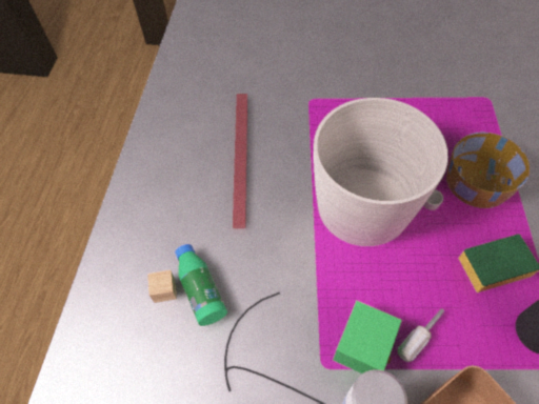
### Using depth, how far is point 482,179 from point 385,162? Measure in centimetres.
17.7 cm

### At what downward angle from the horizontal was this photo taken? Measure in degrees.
59°

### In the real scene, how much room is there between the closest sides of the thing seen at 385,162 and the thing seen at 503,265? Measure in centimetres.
9.2 cm

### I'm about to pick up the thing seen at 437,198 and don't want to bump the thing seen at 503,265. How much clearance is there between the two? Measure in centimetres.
9.2 cm

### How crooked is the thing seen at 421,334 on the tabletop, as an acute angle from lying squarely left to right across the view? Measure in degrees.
45°

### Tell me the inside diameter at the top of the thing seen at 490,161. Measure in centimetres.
12.2 cm

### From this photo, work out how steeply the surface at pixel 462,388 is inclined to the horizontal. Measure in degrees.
1°

